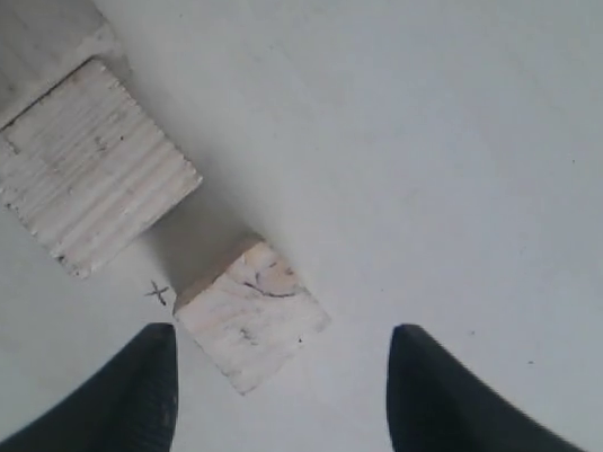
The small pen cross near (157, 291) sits 0.217 m from the camera.
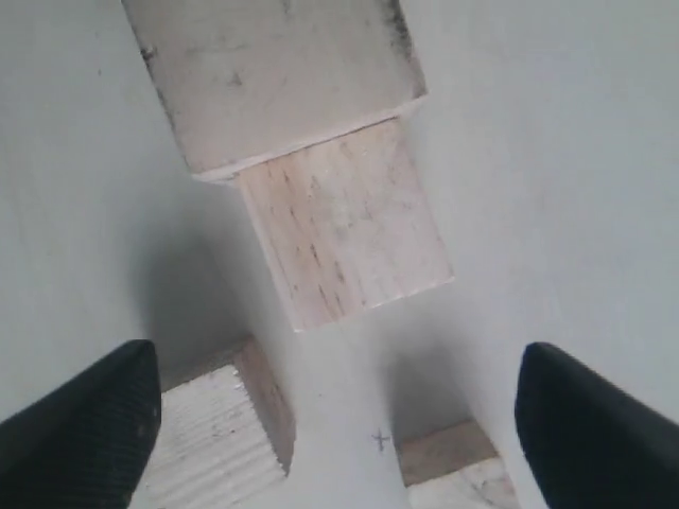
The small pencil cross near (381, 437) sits 0.241 m from the camera.
